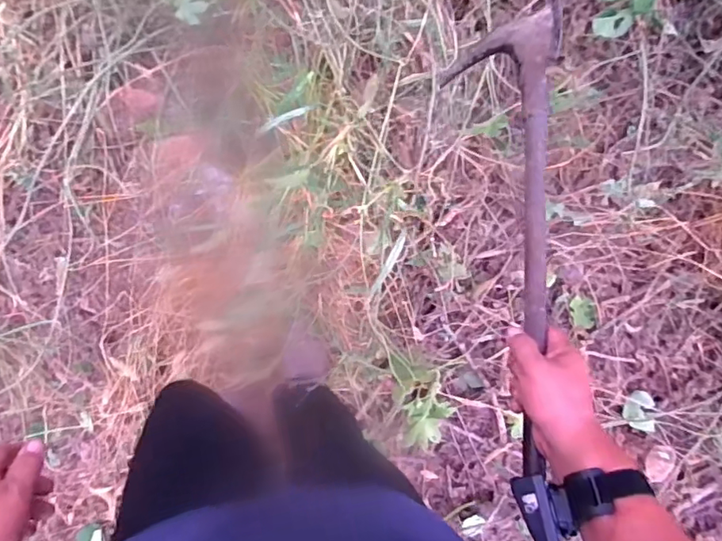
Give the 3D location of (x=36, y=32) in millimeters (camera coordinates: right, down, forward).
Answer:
(-594, -436, 987)

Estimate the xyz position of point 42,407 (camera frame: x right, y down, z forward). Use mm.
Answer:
(-686, 294, 1177)

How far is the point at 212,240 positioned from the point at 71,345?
0.379m

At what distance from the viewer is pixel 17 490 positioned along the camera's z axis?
1.454 ft

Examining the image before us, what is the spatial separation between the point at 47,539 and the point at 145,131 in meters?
0.921

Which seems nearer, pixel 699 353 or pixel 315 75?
pixel 315 75

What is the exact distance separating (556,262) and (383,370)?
51.6 cm

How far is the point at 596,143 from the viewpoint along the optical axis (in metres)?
1.282

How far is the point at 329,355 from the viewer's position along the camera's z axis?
1.177m

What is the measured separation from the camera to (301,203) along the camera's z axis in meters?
1.007

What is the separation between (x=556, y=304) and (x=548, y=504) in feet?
3.133

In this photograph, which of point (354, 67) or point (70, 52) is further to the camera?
point (70, 52)

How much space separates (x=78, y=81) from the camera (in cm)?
104.5

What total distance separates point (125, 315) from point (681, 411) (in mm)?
1321

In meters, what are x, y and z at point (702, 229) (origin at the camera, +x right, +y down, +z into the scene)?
(0.810, -0.099, 1.334)

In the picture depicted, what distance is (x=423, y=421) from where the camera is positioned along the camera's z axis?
1.222 meters

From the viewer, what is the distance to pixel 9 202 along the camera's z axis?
106.9 centimetres

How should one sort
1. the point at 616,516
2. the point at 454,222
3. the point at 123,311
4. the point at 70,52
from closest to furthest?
the point at 616,516 → the point at 70,52 → the point at 123,311 → the point at 454,222

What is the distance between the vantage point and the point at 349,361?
1.186 metres

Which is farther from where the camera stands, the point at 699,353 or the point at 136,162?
the point at 699,353

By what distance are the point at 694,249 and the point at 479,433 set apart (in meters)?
0.678

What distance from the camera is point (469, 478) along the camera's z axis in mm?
1302

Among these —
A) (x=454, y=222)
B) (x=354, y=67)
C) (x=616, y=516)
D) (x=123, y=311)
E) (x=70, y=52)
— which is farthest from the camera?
(x=454, y=222)
